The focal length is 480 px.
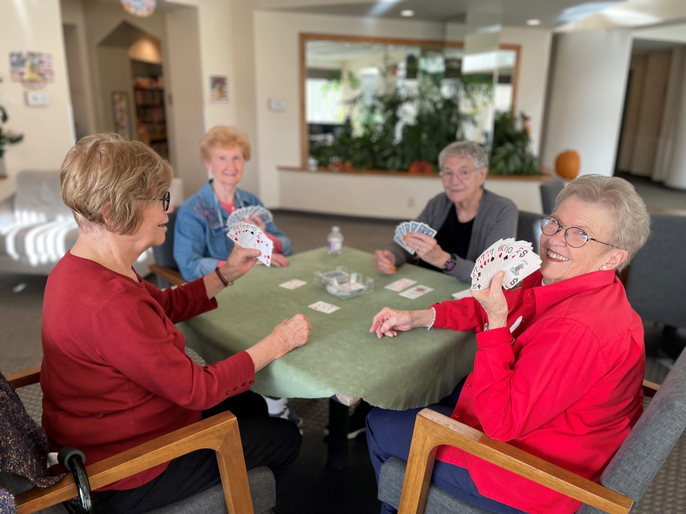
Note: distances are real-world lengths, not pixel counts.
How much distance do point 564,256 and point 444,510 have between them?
757 millimetres

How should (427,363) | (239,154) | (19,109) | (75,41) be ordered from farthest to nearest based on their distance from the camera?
(75,41)
(19,109)
(239,154)
(427,363)

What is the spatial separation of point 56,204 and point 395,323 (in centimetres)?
415

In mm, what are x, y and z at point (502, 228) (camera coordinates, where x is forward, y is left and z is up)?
(2324, -774, 136)

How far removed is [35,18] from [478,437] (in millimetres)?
6113

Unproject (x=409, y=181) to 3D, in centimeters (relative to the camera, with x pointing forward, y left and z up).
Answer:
(657, -91, 103)

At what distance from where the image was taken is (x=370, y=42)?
23.7 ft

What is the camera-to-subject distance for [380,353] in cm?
148

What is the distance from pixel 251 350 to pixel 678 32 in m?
10.2

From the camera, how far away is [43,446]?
1.11 metres

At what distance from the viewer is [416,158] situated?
6.86 metres

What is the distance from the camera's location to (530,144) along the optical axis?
24.1ft

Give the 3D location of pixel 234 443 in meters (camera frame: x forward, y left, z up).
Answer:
(1.27, 0.28, -0.49)

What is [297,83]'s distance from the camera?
6996 mm

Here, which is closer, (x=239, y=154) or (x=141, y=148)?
(x=141, y=148)

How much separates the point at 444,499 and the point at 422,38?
7247mm

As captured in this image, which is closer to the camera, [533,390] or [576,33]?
[533,390]

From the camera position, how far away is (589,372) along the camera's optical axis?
112 centimetres

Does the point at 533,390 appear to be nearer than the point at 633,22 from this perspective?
Yes

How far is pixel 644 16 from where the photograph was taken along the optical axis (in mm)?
7273

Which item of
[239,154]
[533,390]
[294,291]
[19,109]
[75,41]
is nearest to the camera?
[533,390]

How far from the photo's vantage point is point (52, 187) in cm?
452

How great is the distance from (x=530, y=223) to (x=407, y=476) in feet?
6.32
